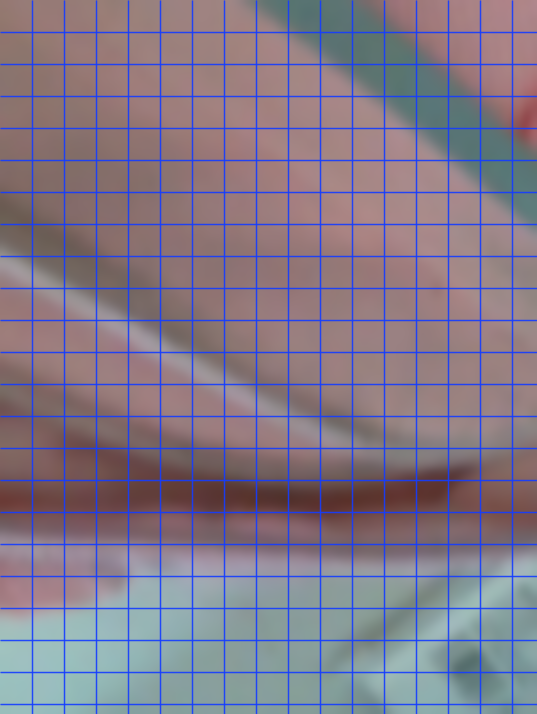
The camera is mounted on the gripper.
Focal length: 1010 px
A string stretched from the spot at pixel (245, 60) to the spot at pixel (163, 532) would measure 9 cm.
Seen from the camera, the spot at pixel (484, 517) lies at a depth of 23 cm.
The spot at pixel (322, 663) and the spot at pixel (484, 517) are 12 cm apart.
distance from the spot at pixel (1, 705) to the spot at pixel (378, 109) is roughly 21 cm
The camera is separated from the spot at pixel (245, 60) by 17 cm.
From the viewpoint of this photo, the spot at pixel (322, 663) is 33 cm away.
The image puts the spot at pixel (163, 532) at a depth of 19 cm.
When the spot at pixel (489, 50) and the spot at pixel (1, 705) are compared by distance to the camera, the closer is the spot at pixel (489, 50).
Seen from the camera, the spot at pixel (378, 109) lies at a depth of 18 cm.
